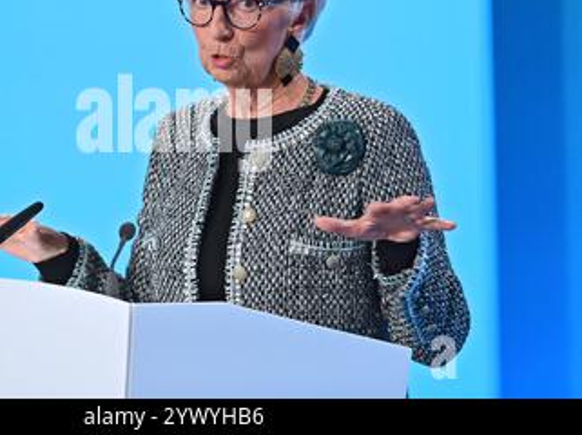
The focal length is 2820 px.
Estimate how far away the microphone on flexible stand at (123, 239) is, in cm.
427.3
